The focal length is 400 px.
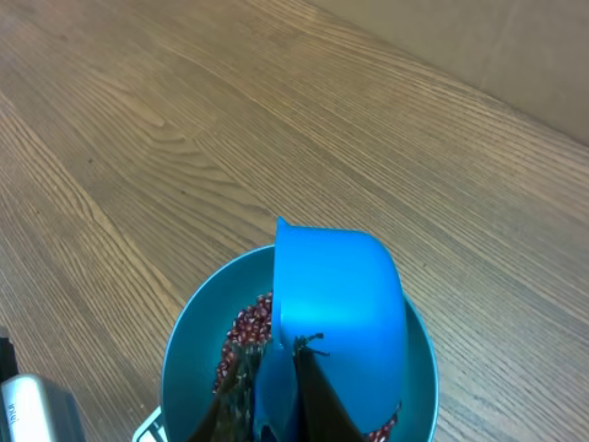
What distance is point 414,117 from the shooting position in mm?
430

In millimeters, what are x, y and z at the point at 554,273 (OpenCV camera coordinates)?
(221, 44, 340)

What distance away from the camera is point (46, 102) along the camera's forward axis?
0.526 meters

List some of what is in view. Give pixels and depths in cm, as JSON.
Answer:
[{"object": "scoop", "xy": [335, 306], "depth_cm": 11.1}]

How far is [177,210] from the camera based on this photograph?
16.59 inches

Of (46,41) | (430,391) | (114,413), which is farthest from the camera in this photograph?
(46,41)

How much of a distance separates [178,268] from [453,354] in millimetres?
260

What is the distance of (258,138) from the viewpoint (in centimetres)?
44.7

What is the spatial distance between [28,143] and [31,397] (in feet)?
1.596

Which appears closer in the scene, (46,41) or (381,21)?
(381,21)

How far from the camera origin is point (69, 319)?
38.5 cm

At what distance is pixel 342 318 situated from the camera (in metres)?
0.109

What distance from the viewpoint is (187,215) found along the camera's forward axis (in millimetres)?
417

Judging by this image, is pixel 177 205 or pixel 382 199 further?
pixel 177 205

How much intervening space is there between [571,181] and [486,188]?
76 millimetres

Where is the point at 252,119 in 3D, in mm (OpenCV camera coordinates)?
(-49, -117, 460)

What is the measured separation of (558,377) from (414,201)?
182 mm

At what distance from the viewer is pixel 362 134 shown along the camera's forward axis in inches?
16.91
